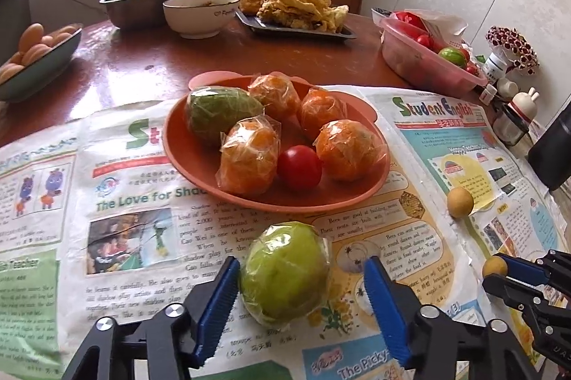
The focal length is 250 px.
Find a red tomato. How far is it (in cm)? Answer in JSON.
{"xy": [300, 167], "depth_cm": 15.1}
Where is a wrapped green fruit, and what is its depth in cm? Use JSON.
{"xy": [287, 272], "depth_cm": 9.8}
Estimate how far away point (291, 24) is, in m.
0.35
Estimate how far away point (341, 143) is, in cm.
14.8
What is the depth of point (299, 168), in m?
0.15
